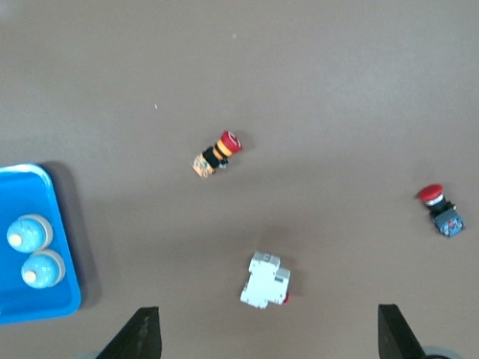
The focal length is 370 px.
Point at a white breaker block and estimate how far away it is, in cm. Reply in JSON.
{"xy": [264, 282], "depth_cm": 58.6}
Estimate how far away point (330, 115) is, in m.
0.573
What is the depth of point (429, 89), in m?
0.556
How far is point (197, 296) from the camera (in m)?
0.635
